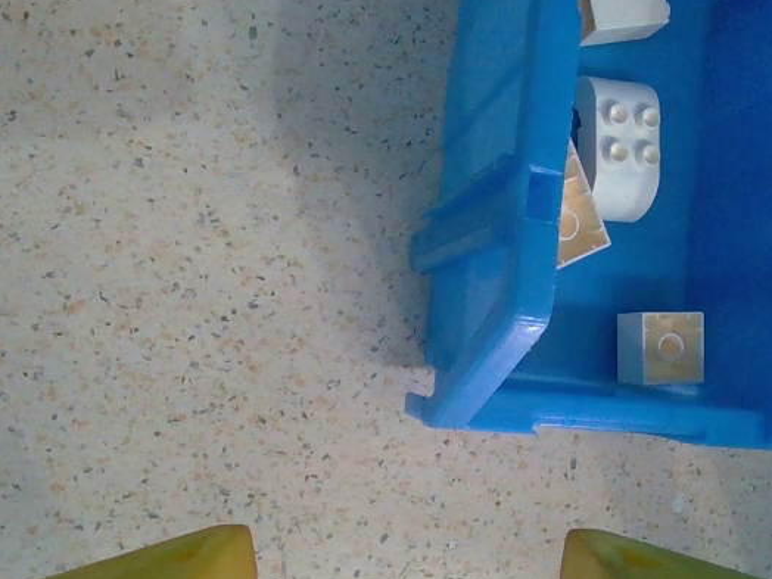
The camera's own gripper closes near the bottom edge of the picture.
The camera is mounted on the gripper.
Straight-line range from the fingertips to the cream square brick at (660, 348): 0.195 m.
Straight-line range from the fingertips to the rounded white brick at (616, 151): 0.211 m.
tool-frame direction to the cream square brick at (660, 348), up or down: Down.
